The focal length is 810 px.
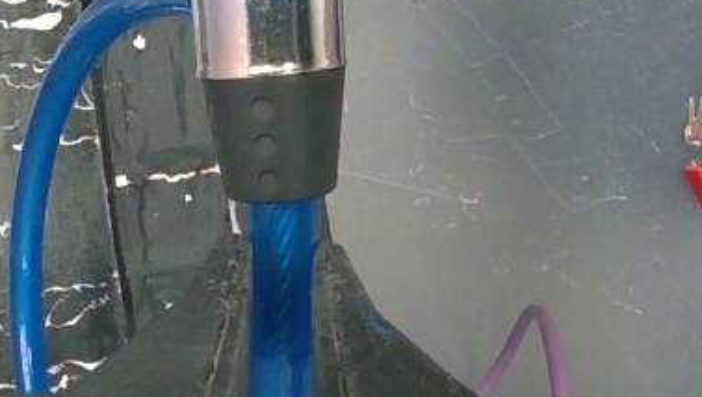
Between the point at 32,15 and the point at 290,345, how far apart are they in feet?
1.14

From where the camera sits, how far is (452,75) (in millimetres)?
495

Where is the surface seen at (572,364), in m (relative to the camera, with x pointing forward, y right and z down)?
(0.515, 0.137, 0.103)

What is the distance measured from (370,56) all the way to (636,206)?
7.96 inches

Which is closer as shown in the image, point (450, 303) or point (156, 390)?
point (156, 390)

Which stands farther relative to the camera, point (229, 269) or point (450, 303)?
point (450, 303)

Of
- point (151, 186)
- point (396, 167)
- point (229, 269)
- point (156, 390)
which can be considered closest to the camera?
point (156, 390)

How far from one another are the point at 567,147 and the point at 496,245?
0.08 m

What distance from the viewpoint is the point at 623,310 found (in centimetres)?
52.8

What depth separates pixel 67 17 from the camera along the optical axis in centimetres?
42.3

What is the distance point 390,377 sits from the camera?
8.5cm

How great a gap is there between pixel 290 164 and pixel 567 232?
16.41 inches

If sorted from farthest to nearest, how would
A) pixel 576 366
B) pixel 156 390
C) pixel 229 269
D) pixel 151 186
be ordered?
pixel 576 366
pixel 151 186
pixel 229 269
pixel 156 390

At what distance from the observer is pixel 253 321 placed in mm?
135

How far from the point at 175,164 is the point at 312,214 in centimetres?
32.1

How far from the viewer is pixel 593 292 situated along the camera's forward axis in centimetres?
52.1

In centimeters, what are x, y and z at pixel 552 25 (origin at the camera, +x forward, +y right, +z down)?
(51.9, 12.8, -11.2)

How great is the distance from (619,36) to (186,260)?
316 millimetres

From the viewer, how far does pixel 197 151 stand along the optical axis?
44.5cm

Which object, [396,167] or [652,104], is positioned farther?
[652,104]

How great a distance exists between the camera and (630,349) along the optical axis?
0.53 meters

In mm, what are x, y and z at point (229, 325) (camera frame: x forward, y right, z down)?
(101, -15, 16)

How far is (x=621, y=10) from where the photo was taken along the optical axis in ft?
1.76
